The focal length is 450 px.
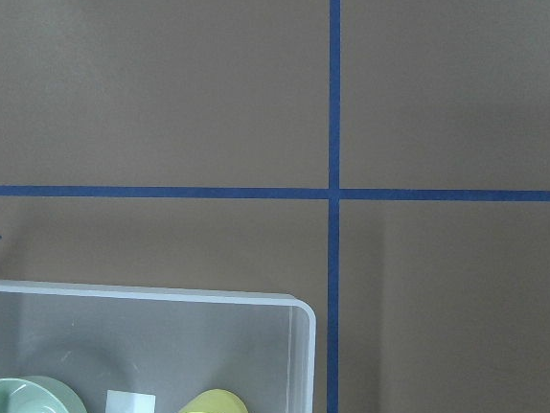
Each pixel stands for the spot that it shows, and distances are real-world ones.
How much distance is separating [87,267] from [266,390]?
0.20m

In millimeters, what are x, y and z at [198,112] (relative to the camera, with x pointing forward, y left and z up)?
(419, 72, 88)

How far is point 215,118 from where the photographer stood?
41.8 cm

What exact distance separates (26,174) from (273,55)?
26.1cm

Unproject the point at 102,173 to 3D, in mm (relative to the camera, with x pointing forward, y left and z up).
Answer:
(418, 163, 31)

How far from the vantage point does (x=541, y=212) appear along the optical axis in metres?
0.40

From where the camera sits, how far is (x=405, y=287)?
1.311 ft

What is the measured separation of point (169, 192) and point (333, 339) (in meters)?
0.20

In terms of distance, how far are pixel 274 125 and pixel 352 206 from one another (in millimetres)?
104

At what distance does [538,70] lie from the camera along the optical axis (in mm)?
410

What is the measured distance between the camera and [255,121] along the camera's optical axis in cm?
41.6

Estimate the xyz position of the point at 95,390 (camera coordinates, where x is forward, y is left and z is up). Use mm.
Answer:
(402, 165, -169)

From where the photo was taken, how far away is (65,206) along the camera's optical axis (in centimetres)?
41.7

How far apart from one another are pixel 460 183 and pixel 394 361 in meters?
0.17

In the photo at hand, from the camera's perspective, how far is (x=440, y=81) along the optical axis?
41.3 centimetres

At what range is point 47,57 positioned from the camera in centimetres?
42.9

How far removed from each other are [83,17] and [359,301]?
1.232ft

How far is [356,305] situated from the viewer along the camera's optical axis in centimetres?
40.0
